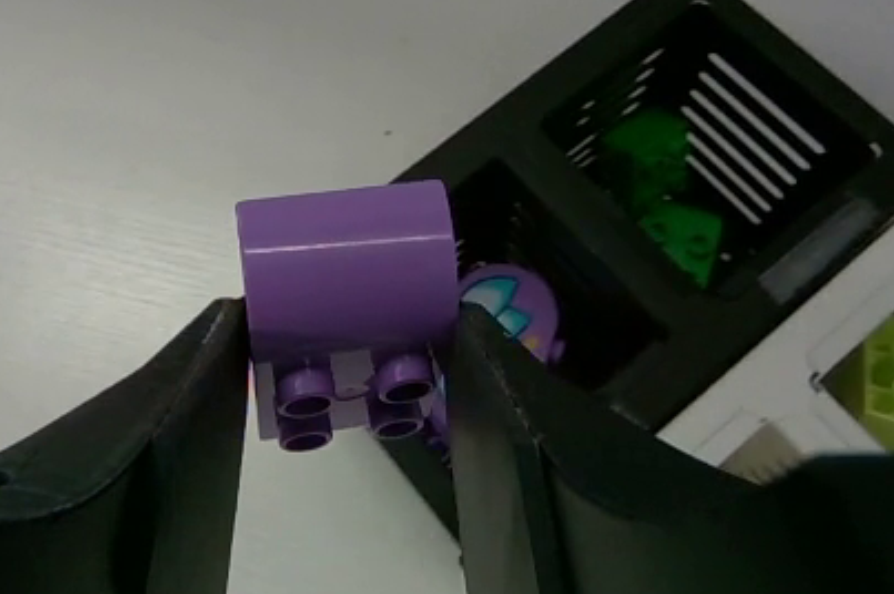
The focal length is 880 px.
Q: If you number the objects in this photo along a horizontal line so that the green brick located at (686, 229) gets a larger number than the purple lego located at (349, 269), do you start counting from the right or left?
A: left
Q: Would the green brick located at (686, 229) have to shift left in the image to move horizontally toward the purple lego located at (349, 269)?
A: yes
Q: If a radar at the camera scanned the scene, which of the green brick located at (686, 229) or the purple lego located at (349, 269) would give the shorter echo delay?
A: the purple lego
